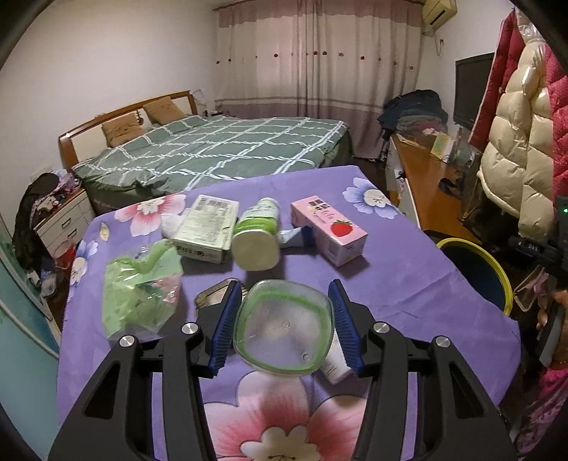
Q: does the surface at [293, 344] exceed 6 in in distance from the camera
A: no
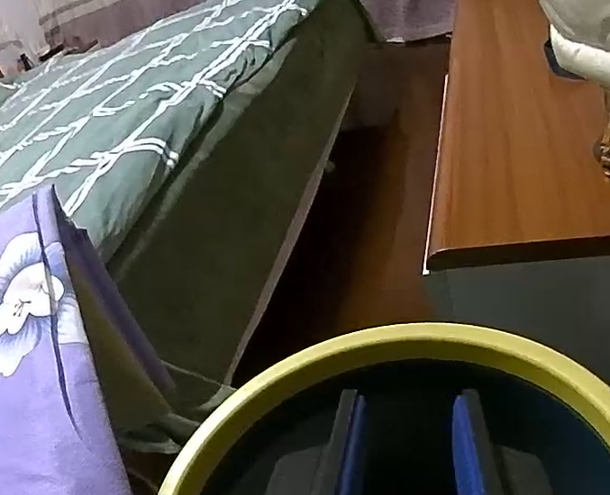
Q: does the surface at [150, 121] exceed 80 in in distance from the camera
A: no
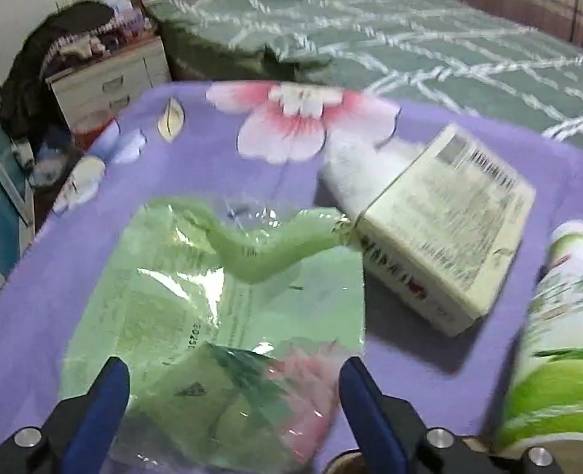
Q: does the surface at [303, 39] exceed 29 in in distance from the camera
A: yes
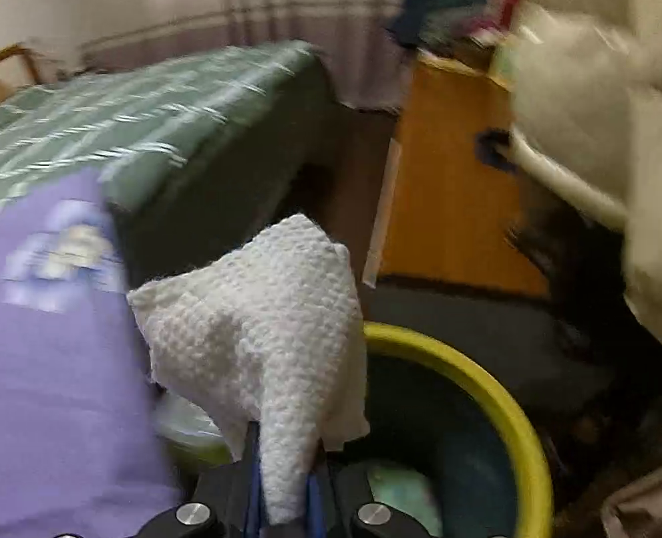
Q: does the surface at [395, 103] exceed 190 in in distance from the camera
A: no
